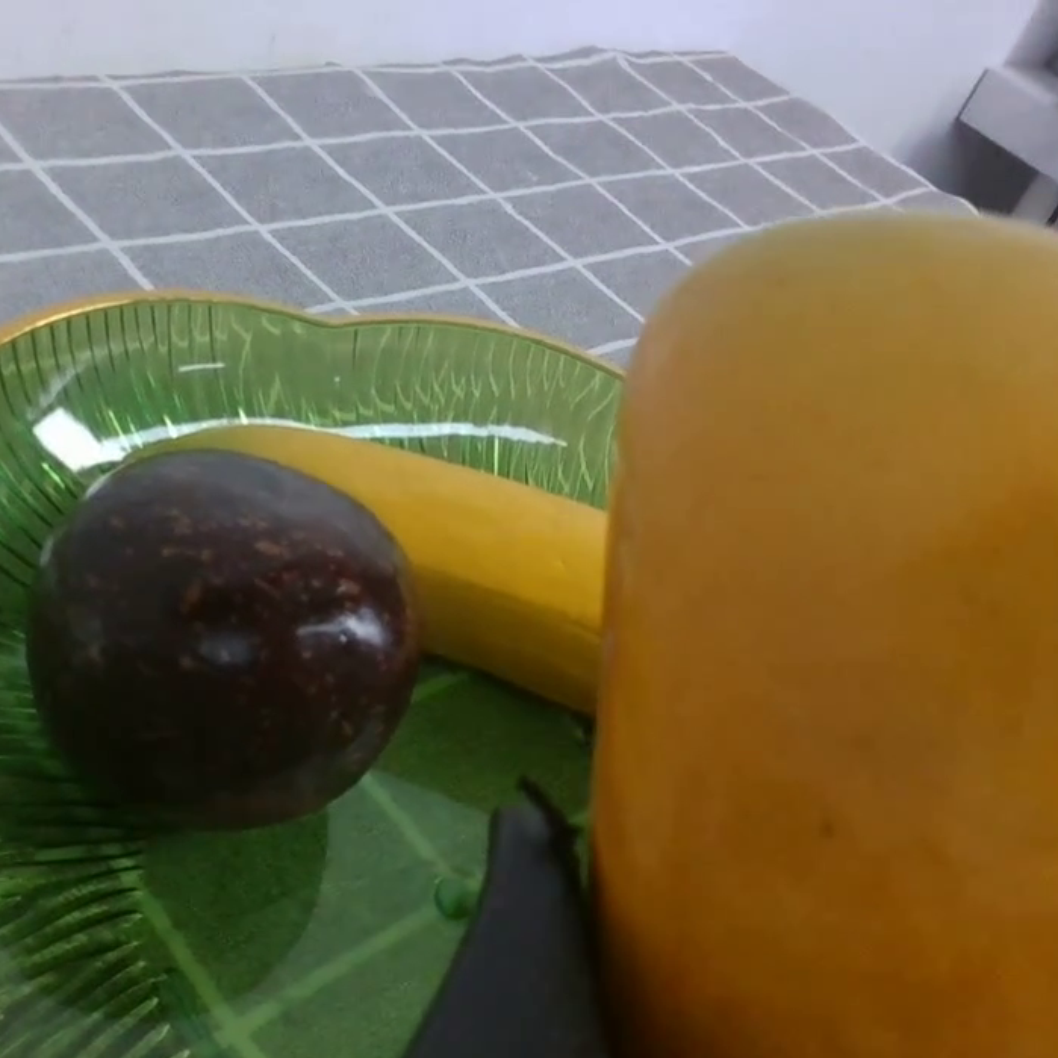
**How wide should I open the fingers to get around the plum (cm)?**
about 6.0 centimeters

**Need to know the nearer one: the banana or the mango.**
the mango

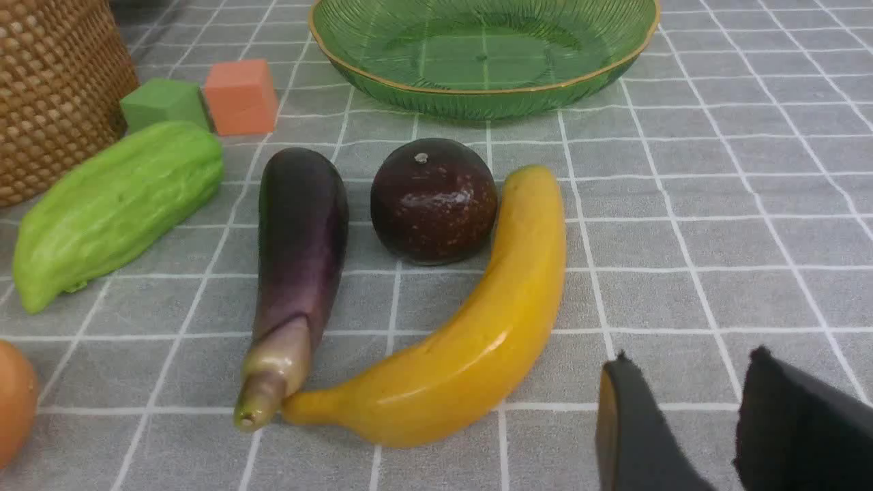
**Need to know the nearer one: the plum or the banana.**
the banana

